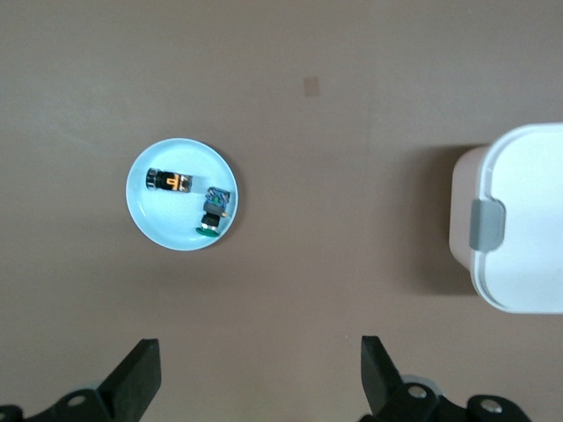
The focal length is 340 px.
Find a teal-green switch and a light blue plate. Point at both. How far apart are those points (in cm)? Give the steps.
Teal-green switch: at (211, 211), depth ≈ 54.3 cm
Light blue plate: at (154, 230), depth ≈ 58.1 cm
Gap in the image plane ≈ 11.1 cm
Depth gap = 58.1 − 54.3 = 3.8 cm
Total distance = √(gap in the image plane² + depth gap²) = √(11.1² + 3.8²) = 11.7 cm
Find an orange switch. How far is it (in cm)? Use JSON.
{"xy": [171, 181], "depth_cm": 53.4}
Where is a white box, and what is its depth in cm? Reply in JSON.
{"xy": [529, 229], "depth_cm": 40.5}
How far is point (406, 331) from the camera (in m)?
0.60
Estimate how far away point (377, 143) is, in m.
0.55
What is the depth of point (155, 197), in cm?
57.6
